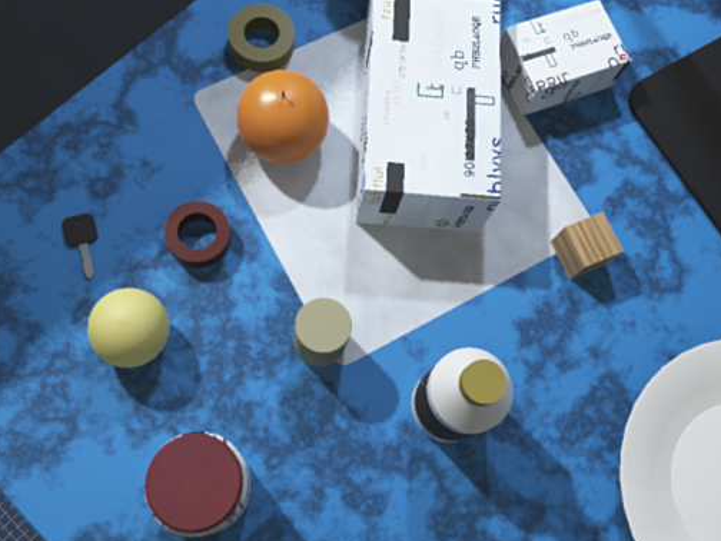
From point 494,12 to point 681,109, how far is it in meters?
0.209

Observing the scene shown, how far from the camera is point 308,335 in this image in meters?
0.616

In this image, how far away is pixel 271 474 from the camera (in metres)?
0.646

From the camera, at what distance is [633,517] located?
639mm

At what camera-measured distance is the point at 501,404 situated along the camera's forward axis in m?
0.576

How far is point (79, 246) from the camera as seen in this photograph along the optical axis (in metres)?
0.680

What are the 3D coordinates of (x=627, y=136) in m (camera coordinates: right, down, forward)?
(0.247, -0.124, 0.760)

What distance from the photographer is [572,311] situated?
0.707 m

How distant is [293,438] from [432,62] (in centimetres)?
32.5

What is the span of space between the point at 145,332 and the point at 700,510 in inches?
18.09

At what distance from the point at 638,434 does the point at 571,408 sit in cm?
5.5

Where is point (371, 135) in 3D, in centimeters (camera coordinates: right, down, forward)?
(0.8, -10.7, 65.1)

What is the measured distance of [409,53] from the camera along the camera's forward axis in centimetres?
67.5

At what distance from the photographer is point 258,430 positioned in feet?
2.147

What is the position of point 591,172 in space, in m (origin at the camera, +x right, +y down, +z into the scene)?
(0.210, -0.089, 0.746)

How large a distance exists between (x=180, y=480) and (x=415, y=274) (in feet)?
0.872

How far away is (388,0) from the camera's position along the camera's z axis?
687 mm
